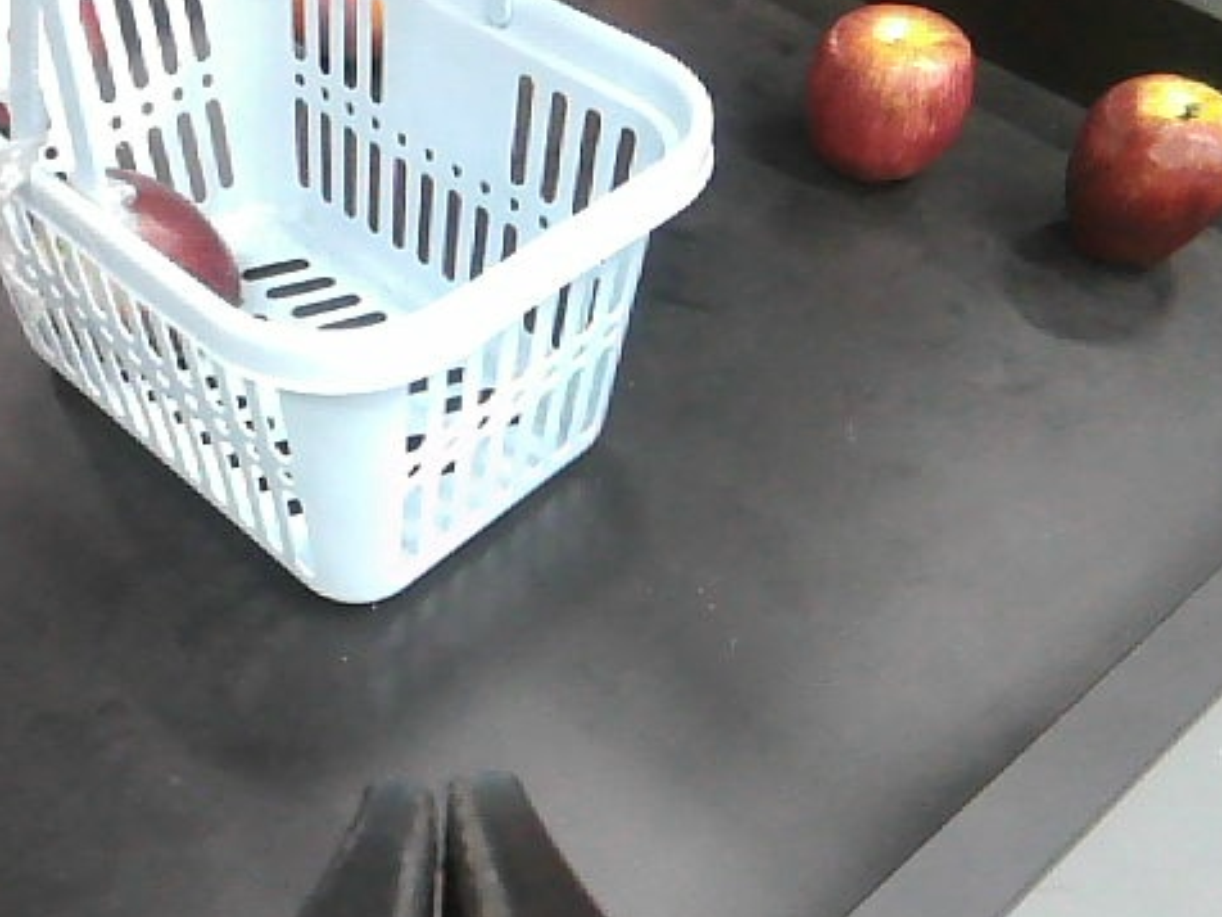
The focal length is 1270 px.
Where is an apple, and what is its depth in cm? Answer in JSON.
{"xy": [894, 68], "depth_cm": 59.3}
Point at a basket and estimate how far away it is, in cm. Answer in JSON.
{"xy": [437, 170], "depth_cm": 52.6}
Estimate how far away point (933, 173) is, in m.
0.65
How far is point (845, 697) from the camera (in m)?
0.45
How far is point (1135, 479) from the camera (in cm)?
51.4
